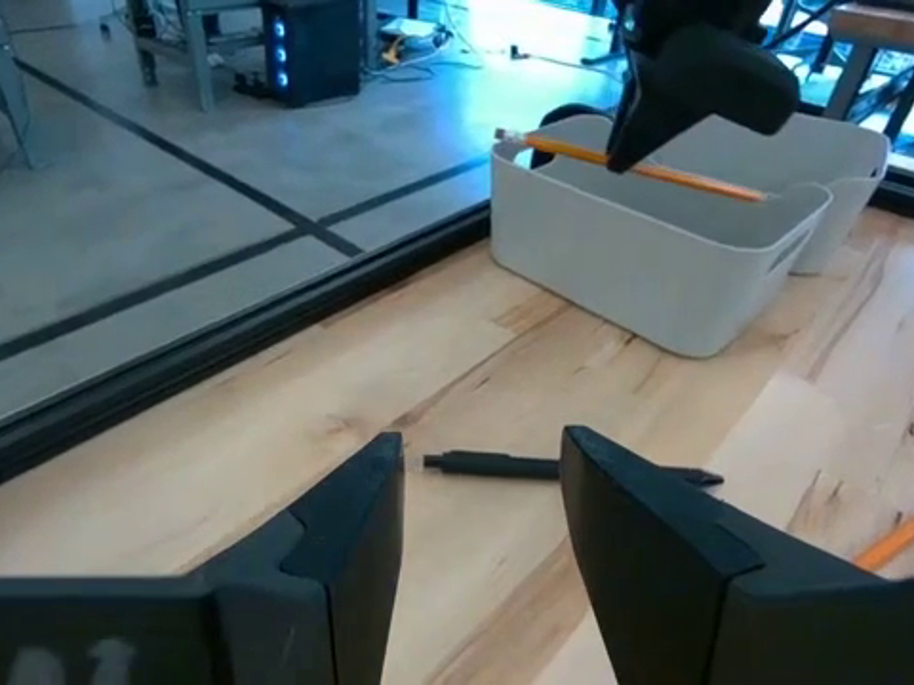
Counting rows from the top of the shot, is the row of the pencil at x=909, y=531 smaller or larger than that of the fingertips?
Larger

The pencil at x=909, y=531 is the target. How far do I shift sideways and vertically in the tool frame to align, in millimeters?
Right by 215mm, down by 121mm

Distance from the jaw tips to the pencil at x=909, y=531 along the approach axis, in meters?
Around 0.141m

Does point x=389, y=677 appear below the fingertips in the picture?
Yes

